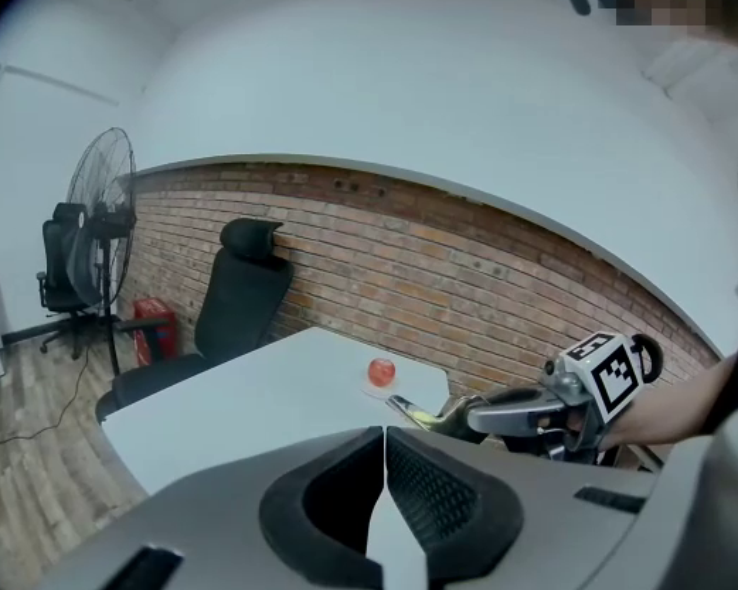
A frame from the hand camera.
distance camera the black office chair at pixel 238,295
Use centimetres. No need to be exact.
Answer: 85 cm
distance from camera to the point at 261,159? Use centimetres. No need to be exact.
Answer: 88 cm
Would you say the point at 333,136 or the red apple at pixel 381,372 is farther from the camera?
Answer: The point at 333,136
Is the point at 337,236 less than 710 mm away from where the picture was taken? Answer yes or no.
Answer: No
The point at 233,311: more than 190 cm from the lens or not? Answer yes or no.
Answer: No
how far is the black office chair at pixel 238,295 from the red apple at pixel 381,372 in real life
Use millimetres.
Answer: 700 mm
